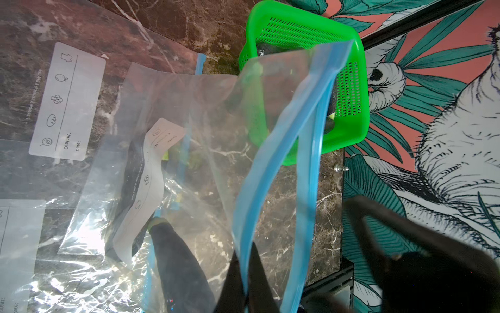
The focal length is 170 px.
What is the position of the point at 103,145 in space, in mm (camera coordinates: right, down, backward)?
(-204, -8, -252)

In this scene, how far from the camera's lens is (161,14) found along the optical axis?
0.958 feet

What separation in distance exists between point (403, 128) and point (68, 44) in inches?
30.68

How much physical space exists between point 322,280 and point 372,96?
0.590m

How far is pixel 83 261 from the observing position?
240 mm

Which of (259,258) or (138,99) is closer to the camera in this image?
(259,258)

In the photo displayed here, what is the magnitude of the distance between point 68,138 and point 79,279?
17.9cm

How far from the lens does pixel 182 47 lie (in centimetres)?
31.0

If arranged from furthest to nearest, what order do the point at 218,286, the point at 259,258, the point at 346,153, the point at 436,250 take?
the point at 346,153 → the point at 218,286 → the point at 436,250 → the point at 259,258

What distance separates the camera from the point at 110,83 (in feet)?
0.840

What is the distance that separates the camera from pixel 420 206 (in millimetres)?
485

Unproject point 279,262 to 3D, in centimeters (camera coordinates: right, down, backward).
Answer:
(8.3, 25.5, -43.1)

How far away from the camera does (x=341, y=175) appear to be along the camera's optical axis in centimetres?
58.4

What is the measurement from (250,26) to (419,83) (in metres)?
0.558

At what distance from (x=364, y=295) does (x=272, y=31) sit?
2.568ft

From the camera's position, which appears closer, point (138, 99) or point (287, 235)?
point (138, 99)

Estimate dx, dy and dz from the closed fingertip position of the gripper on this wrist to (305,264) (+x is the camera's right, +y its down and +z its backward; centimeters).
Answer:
(3.1, 0.4, 0.6)

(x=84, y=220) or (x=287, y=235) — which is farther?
(x=287, y=235)

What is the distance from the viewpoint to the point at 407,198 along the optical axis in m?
0.509

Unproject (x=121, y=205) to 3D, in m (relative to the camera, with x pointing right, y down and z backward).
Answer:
(-0.185, 0.076, -0.262)

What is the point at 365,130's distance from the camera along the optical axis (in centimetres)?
47.5

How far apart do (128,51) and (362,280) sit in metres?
0.854

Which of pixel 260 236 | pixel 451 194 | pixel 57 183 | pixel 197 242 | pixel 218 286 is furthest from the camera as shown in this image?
pixel 451 194

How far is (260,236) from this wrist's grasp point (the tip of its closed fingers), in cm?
33.4

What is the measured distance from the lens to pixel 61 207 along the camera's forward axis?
22.8 centimetres

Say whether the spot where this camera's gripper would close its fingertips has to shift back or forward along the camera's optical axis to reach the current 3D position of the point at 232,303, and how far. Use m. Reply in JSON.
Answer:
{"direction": "back", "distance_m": 0.036}

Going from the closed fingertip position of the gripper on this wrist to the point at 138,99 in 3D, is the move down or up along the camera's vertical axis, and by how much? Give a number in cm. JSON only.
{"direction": "up", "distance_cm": 12.7}
